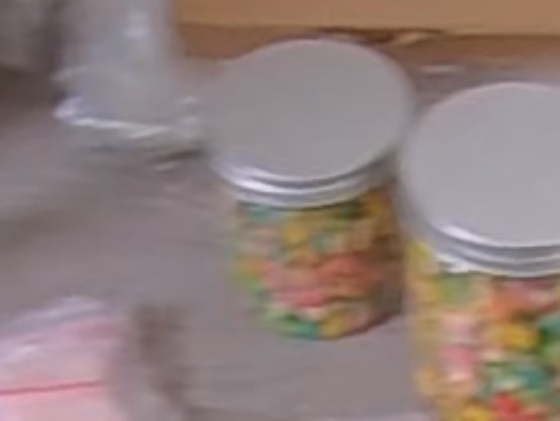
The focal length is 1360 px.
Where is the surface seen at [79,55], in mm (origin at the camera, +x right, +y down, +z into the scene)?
(-104, -80, 725)

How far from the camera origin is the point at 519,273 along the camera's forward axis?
0.508 m

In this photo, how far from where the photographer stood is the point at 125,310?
0.631 meters

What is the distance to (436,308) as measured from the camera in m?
0.544

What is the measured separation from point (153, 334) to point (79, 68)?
6.40 inches

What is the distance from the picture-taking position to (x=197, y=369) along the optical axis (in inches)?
25.28

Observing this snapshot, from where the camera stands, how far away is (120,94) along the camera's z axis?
2.314 feet

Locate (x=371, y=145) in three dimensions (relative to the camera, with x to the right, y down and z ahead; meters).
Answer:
(0.039, -0.028, 0.585)

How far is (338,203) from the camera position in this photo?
58.6 cm

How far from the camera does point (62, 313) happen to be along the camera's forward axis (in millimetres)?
627

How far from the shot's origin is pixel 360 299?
62.1 cm

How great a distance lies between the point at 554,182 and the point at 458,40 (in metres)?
0.160

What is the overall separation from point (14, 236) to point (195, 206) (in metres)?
0.093

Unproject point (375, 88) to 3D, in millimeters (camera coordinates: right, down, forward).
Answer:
(42, -52, 594)

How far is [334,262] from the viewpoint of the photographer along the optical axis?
1.976 feet
